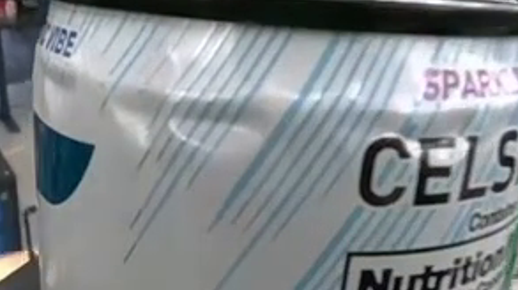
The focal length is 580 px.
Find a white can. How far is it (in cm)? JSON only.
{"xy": [290, 128], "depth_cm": 5.5}
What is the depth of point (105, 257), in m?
0.065
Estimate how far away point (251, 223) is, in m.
0.058
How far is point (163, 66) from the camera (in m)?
0.058
